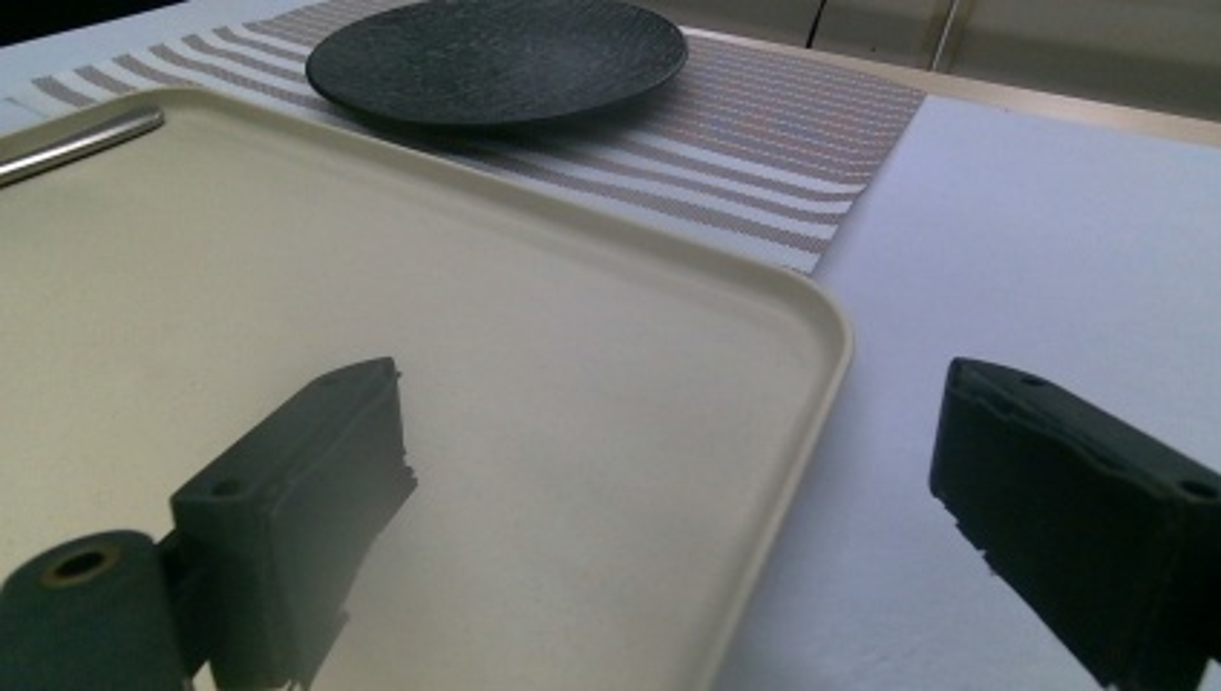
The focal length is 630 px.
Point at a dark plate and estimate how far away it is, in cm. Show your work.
Pixel: (459, 64)
Edges: (306, 63), (681, 63)
Size in the image = 681 - 306 = 375 px
True size ≈ 19.8 cm
Depth = focal length × true size / size in the image = 630 × 19.8 / 375 = 33.3 cm
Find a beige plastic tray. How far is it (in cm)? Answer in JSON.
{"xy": [257, 251], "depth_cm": 23.5}
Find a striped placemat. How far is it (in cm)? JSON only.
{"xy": [735, 162], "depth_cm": 28.2}
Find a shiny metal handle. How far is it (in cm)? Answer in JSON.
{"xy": [136, 122], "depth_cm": 31.4}
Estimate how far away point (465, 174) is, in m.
0.25
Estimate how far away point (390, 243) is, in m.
0.24
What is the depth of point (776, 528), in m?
0.14
